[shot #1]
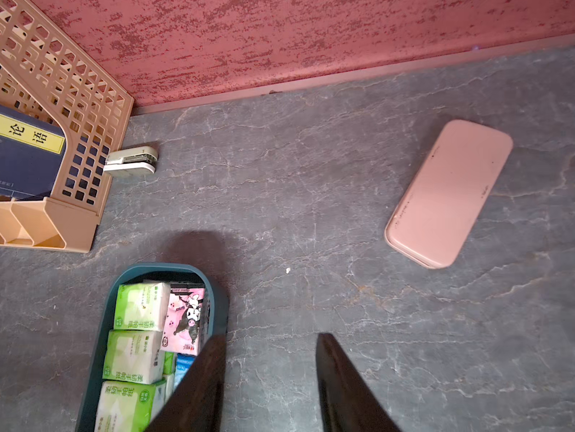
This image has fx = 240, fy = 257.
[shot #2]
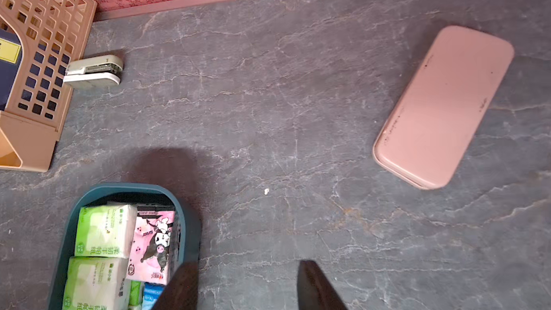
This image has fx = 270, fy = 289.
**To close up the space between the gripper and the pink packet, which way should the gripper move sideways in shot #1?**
Left

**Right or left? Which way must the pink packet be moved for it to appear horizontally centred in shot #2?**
Right

